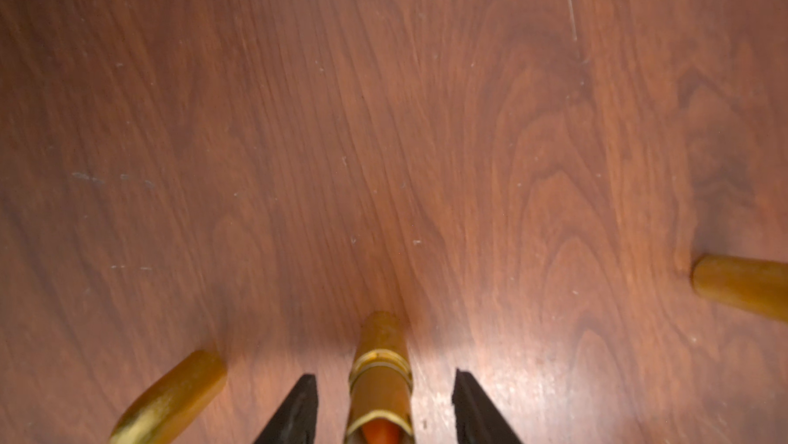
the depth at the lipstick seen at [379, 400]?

approx. 72 millimetres

